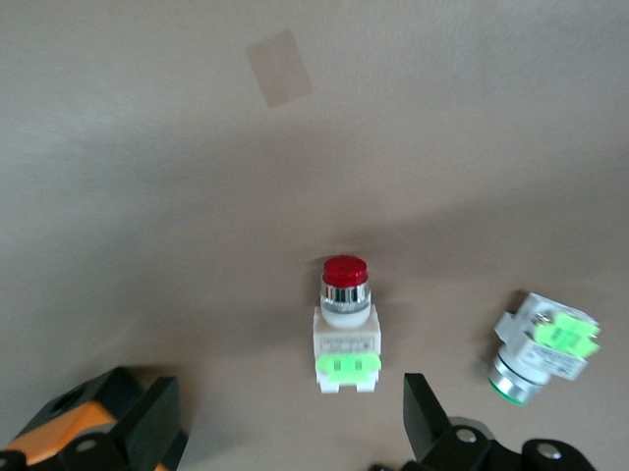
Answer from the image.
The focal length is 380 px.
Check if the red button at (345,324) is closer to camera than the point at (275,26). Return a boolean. False
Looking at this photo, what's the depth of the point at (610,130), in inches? 7.5
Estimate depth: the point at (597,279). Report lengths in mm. 222
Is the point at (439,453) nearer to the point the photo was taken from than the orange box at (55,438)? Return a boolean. True
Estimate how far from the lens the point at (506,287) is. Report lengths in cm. 22.4
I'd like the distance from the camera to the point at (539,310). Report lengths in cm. 20.7
